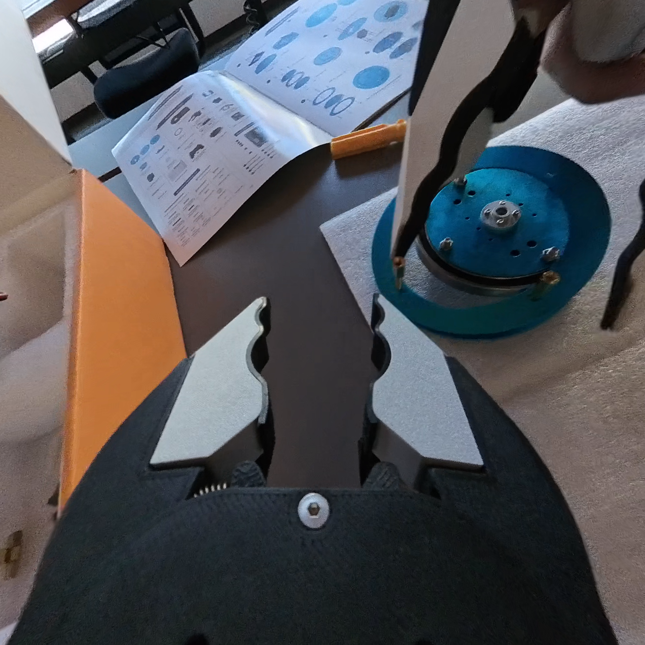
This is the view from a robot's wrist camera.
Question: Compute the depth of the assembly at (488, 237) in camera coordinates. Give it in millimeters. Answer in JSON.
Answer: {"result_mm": 156}

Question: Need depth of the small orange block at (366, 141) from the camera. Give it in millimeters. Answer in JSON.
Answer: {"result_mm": 246}

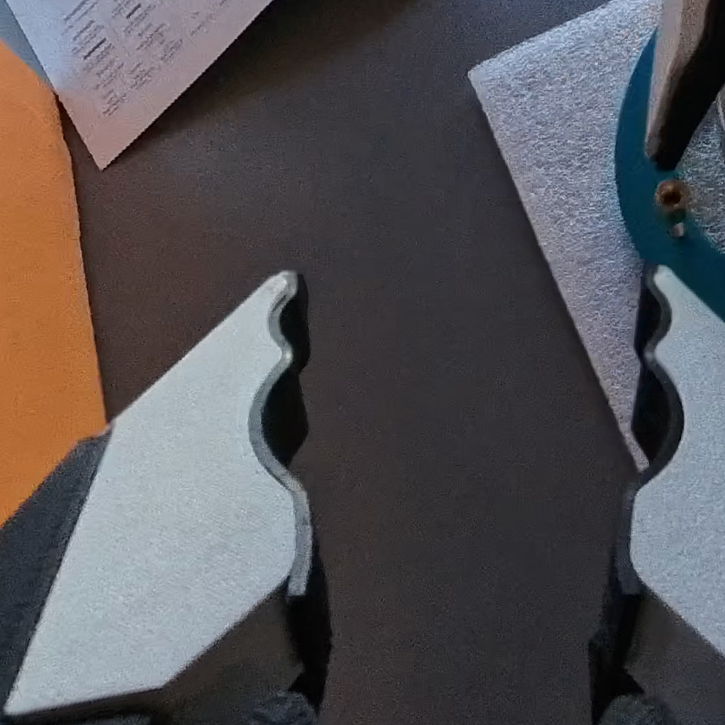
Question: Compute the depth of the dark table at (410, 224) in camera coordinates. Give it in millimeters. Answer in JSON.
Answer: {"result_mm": 206}

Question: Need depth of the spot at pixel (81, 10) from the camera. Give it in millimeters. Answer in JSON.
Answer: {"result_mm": 305}

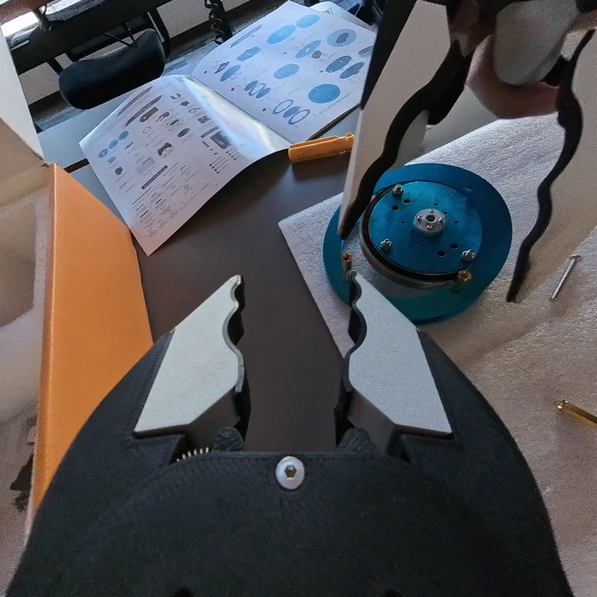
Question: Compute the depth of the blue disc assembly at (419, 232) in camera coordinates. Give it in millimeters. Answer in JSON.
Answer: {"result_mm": 174}

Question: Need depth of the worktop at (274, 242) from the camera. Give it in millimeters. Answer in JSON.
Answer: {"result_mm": 234}

